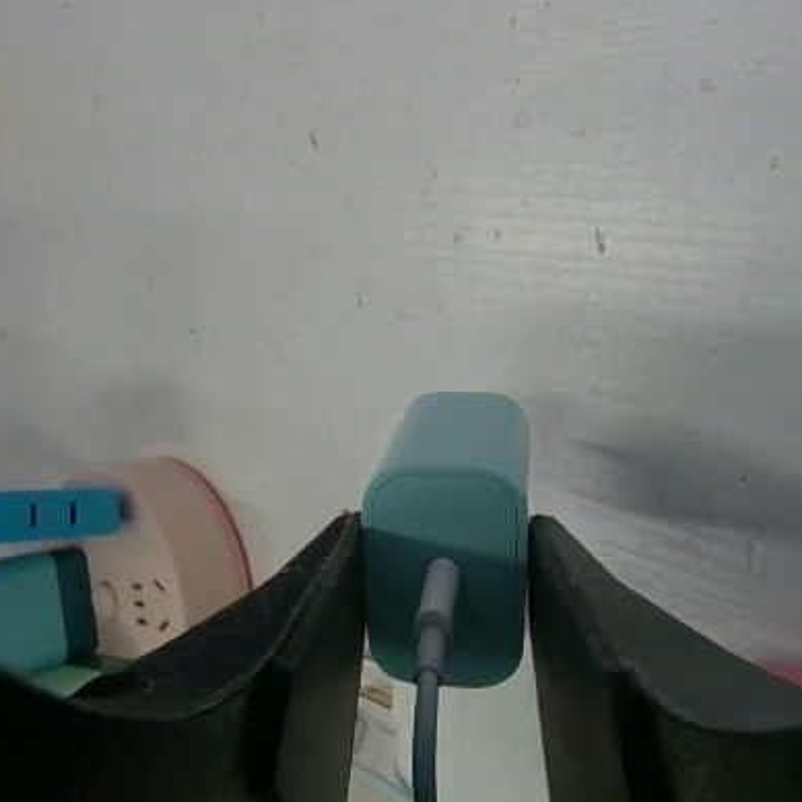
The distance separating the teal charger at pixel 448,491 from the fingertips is 2.1 cm.
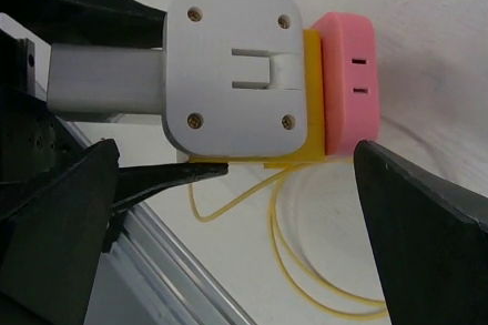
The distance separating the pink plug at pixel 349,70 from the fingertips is 6.4 cm.
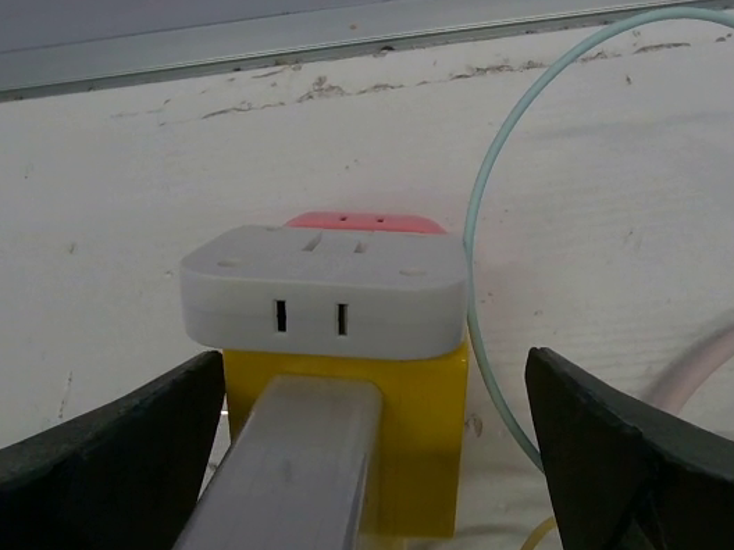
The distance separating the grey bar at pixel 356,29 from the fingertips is 16.8 cm.
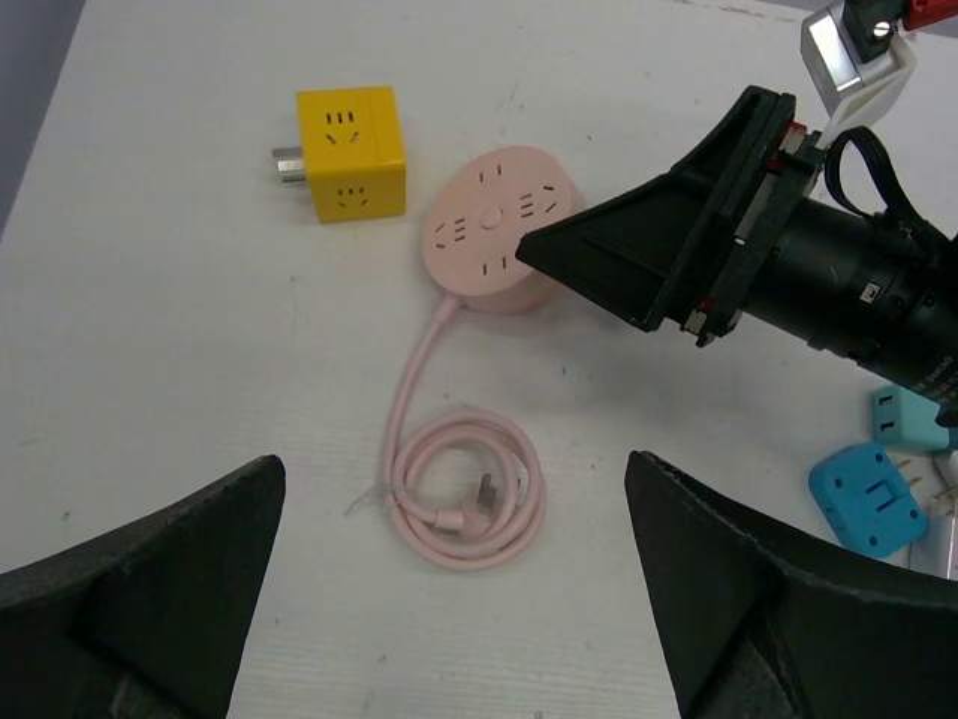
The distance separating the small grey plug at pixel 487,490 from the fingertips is 20.1 cm.
